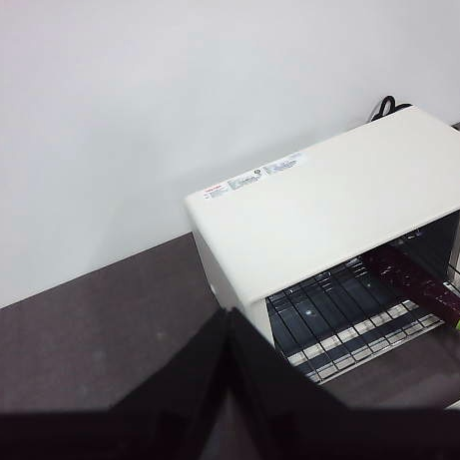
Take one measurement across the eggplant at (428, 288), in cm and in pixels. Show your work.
Physical size ≈ 3.7 cm
Edges: (417, 305), (436, 279)
Apparent size = sqrt((436 - 417)^2 + (305 - 279)^2) = 32 px
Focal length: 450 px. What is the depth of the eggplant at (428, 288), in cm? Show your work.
Depth = focal length * physical size / apparent size = 450 * 3.7 / 32 = 52.0 cm
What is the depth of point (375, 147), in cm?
59.7
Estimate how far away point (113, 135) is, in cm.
70.0
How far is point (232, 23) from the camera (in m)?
0.665
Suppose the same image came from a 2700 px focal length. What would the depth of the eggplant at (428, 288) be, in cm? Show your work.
Depth = focal length * physical size / apparent size = 2700 * 3.7 / 32 = 312.2 cm
